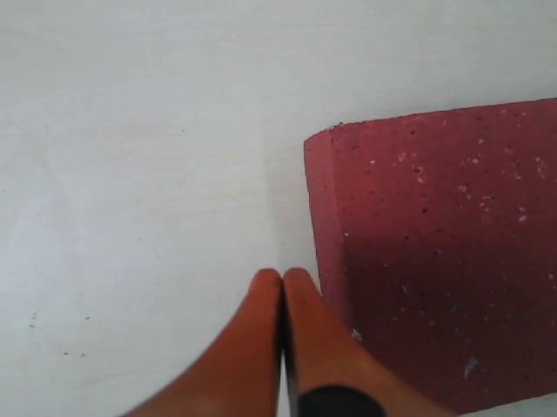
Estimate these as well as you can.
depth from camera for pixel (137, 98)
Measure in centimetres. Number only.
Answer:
20.2
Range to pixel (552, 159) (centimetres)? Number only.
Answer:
17.5
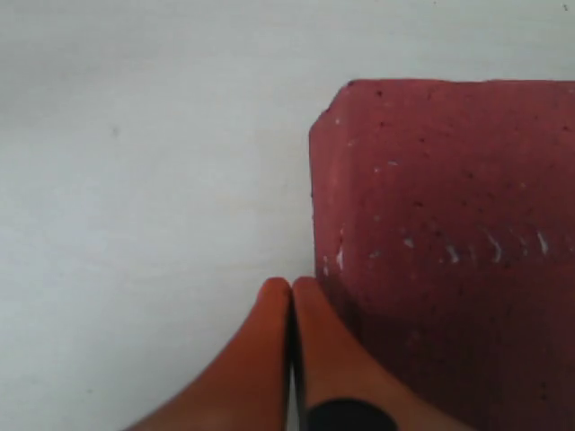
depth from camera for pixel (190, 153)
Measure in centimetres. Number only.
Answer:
15.5
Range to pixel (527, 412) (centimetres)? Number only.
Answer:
10.8
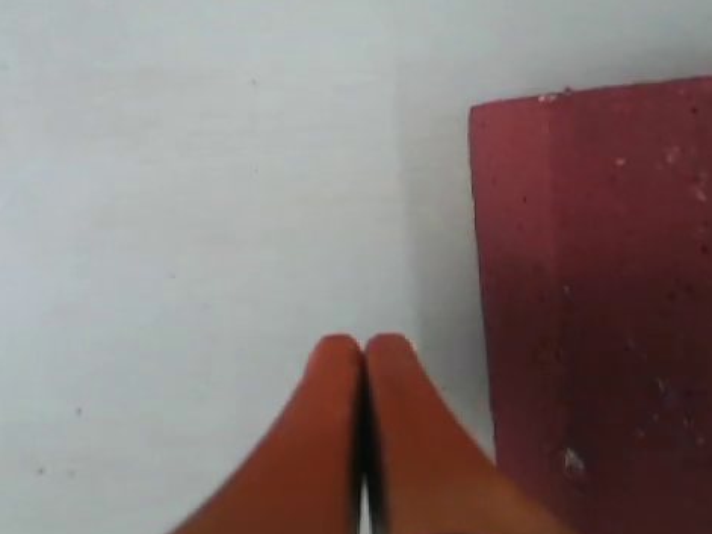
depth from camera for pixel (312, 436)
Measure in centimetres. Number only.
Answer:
8.7
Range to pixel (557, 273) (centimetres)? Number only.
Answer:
15.9
